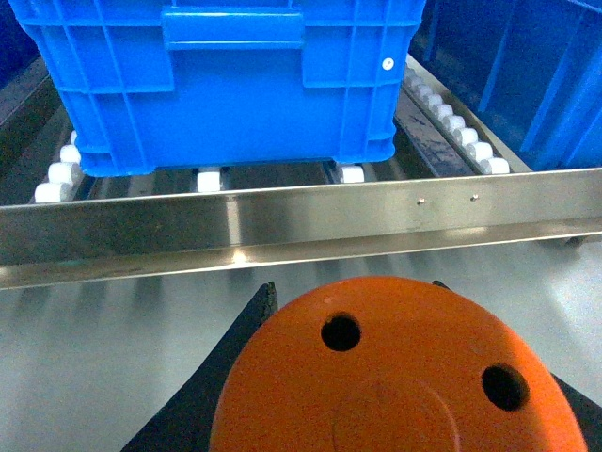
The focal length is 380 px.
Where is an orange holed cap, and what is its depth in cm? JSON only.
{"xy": [383, 364], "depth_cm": 6.9}
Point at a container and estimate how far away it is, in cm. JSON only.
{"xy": [237, 82], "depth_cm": 31.4}
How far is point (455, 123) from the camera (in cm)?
50.2
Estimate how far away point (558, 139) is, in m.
0.387
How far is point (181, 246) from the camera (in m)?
0.340
